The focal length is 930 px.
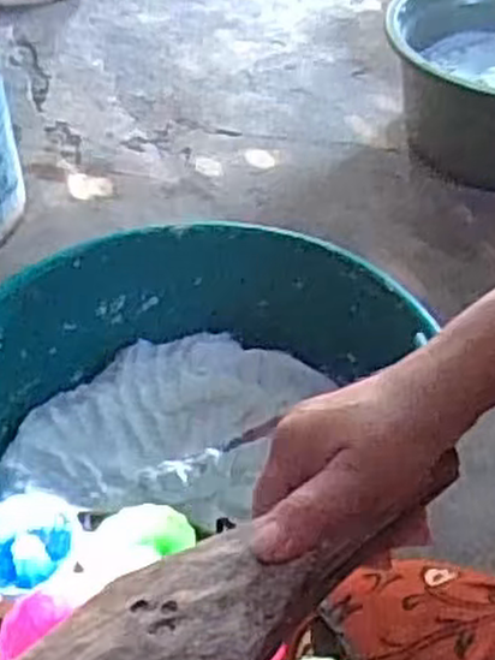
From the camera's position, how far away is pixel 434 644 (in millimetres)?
516

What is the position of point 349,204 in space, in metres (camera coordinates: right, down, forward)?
(0.140, -0.171, 1.269)

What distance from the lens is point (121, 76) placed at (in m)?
1.577

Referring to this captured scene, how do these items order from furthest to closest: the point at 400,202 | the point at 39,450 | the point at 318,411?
the point at 400,202 → the point at 39,450 → the point at 318,411

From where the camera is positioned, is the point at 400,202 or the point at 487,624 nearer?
the point at 487,624

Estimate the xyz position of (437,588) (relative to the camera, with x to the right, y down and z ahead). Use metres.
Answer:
(0.114, 0.155, 0.549)

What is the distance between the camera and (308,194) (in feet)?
4.264

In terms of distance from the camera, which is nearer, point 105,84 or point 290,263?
point 290,263

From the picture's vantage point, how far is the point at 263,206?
4.203 feet

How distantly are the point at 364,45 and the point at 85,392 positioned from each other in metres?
0.954

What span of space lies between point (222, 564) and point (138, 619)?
0.132 ft

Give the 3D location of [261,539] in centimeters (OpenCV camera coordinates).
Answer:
(0.6, 8.5, 37.8)

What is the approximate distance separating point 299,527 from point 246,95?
122.3 centimetres

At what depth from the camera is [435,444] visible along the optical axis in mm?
404

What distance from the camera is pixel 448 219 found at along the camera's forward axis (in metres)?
1.239

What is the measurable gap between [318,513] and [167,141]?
3.673 feet

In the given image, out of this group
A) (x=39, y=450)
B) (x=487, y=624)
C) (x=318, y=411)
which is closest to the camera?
(x=318, y=411)

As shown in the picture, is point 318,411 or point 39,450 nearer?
point 318,411

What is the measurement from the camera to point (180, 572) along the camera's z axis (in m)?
0.377

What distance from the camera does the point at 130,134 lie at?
1.460 meters

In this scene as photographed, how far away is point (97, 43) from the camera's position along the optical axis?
1668 mm

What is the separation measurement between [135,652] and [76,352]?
0.624m

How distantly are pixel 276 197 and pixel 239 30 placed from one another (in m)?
0.508
